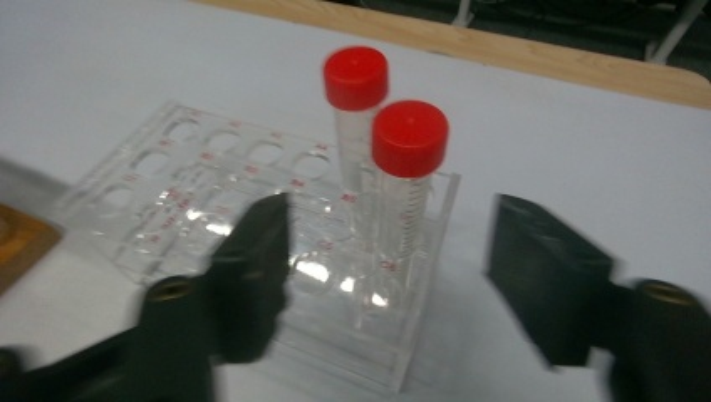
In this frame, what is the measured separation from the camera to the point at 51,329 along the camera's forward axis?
19.2 centimetres

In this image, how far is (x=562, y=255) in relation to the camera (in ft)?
0.226

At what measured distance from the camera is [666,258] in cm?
20.8

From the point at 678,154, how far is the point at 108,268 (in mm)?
386

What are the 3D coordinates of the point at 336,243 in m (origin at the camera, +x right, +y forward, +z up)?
(-0.007, 0.140, -0.017)

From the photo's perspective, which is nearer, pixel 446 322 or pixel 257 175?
pixel 257 175

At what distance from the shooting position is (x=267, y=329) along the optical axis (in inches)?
2.82

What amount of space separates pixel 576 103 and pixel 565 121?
0.029 metres

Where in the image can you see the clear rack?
(235, 176)

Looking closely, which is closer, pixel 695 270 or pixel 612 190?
pixel 695 270

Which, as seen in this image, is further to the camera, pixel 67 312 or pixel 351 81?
pixel 67 312

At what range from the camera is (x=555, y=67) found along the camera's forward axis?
0.359 m

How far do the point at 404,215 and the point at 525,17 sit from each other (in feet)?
6.106

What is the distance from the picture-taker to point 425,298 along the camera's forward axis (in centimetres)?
19.4

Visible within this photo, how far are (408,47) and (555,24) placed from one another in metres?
1.558

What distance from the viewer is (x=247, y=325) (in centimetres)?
6.8

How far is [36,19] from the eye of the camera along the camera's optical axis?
15.94 inches

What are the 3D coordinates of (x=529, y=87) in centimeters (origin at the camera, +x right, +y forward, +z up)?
(14.9, 31.1, 9.7)
